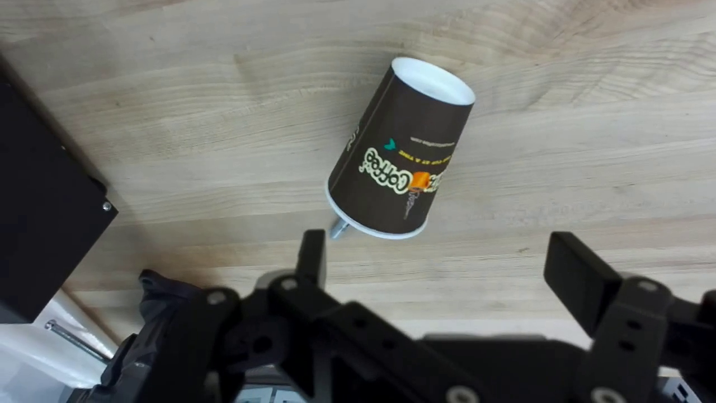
Input: is the paper coffee cup thinner than 0.03 metres across
Answer yes or no.
Output: no
Input: What's the physical length of the paper coffee cup? (in meters)
Output: 0.120 metres
